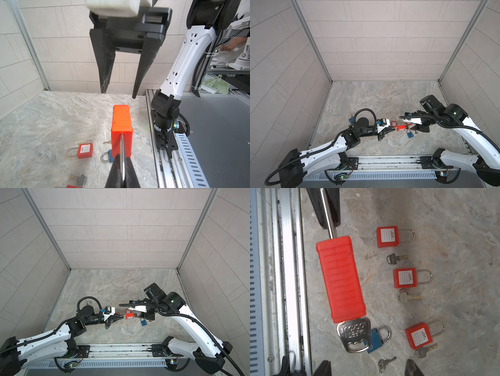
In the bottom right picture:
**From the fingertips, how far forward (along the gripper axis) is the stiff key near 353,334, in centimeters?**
Around 1.6 centimeters.

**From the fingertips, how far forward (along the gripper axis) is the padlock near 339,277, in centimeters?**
Around 2.0 centimeters.

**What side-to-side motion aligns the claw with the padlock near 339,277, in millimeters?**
Left by 13 millimeters.

